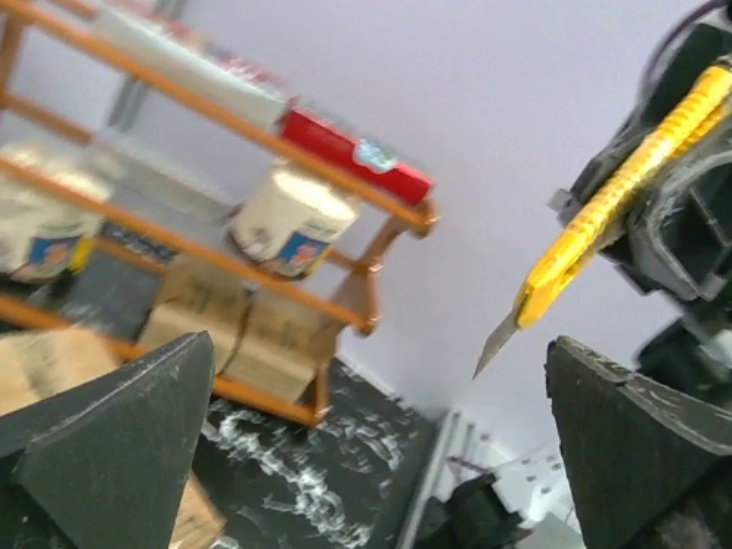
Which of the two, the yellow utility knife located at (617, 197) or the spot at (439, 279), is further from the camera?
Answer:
The spot at (439, 279) is more distant.
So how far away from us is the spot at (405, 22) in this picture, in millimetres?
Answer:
The depth is 788 millimetres.
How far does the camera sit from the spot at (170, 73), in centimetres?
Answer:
It's 58 centimetres away.
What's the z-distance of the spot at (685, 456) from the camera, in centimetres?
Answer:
About 8 centimetres.
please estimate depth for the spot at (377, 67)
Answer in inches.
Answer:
Depth: 32 inches.
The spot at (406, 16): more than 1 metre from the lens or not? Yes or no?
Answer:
no
